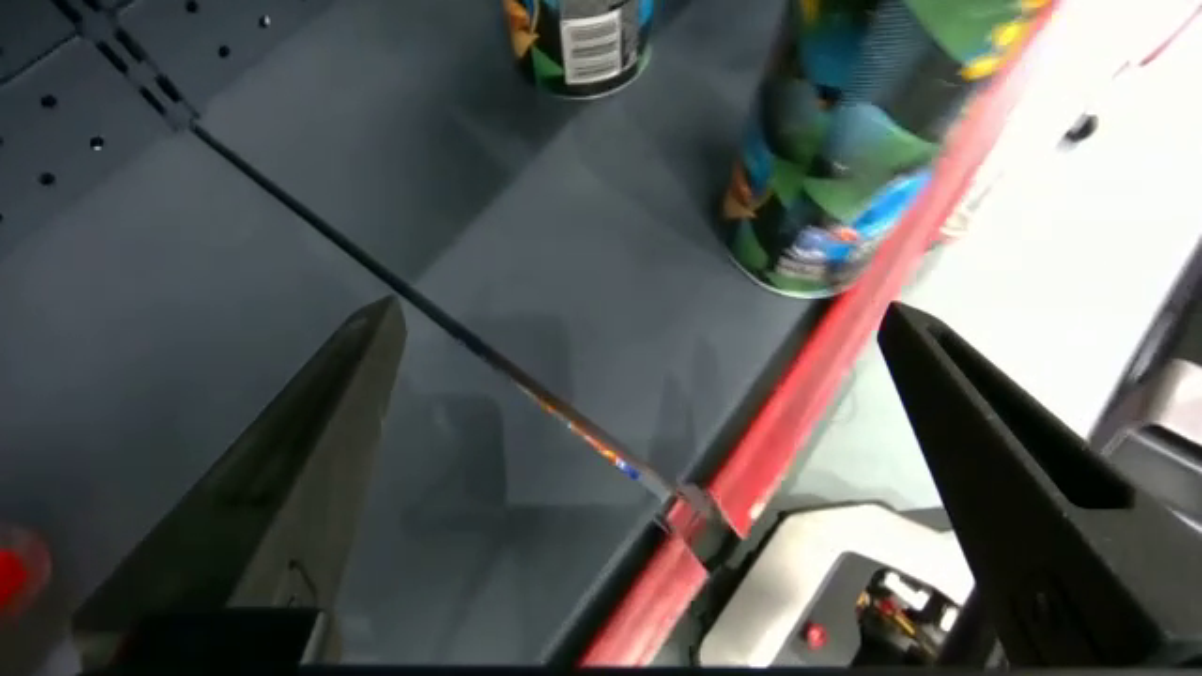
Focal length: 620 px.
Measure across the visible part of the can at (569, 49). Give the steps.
Real span ≈ 6.3 cm
Edges: (513, 49), (648, 49)
Apparent span = 648 - 513 = 135 px
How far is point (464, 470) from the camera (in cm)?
22.8
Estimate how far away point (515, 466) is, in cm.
22.8
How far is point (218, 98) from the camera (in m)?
0.296
